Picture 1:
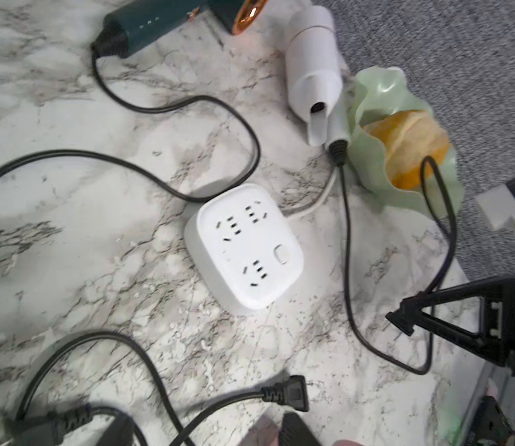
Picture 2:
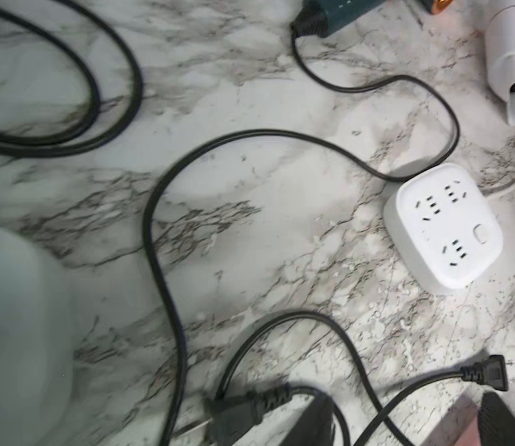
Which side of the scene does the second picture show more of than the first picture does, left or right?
left
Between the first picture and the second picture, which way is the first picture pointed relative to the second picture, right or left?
right
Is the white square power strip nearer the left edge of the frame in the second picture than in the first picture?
no
